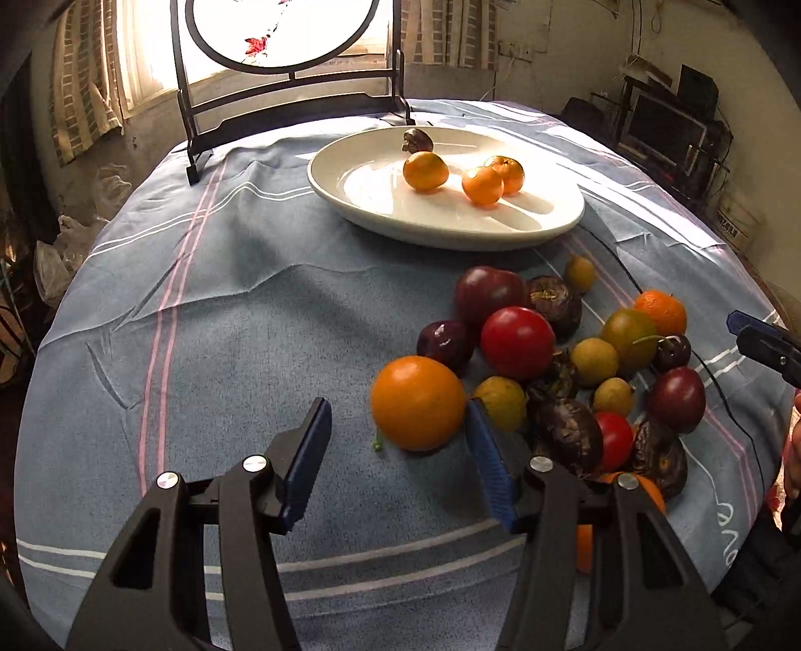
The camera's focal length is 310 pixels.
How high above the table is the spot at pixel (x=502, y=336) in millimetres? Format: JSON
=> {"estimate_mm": 36}
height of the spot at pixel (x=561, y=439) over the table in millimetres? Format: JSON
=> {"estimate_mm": 34}
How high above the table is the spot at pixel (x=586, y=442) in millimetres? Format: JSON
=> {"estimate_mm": 38}
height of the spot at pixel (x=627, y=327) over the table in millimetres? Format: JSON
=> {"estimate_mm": 30}
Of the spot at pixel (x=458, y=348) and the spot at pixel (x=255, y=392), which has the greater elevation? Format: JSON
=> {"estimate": "spot at pixel (x=458, y=348)"}
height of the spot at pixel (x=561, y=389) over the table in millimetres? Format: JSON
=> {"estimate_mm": 18}
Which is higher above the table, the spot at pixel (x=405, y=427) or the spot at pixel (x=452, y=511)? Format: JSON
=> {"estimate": "spot at pixel (x=405, y=427)"}
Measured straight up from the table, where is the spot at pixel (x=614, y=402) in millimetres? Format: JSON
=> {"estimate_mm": 17}
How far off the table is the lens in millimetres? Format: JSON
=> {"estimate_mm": 132}
